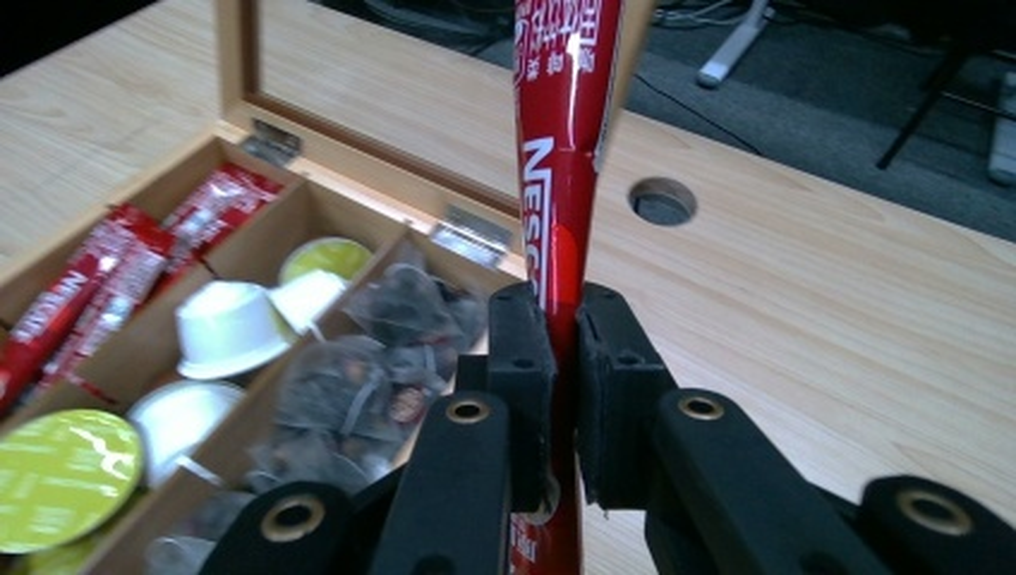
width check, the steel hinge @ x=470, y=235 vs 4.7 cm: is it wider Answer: no
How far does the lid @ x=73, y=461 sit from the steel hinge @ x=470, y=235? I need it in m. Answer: 0.183 m
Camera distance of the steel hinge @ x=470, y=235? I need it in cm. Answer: 25.5 cm
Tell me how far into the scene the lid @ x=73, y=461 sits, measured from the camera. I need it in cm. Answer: 19.7 cm
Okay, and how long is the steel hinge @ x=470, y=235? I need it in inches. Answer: 1.4 in
